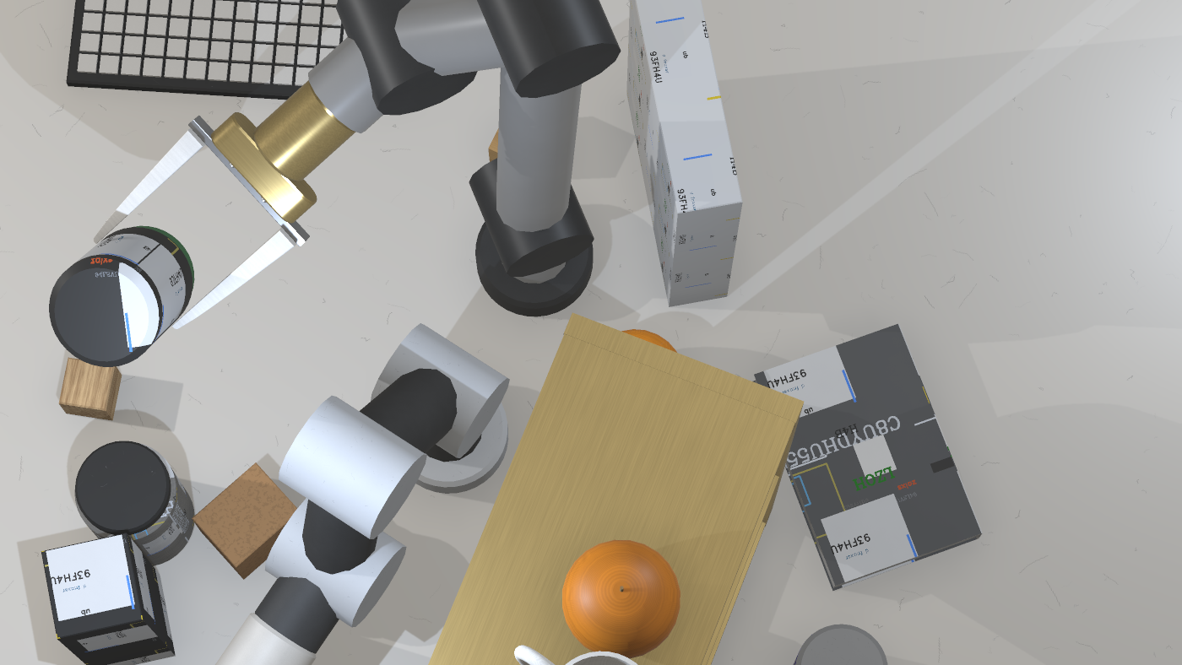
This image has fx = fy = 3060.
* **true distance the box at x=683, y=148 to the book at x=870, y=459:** 0.36 m
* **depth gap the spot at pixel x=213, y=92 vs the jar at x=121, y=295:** 0.46 m
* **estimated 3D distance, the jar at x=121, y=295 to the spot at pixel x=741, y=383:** 0.45 m
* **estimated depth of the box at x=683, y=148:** 2.36 m
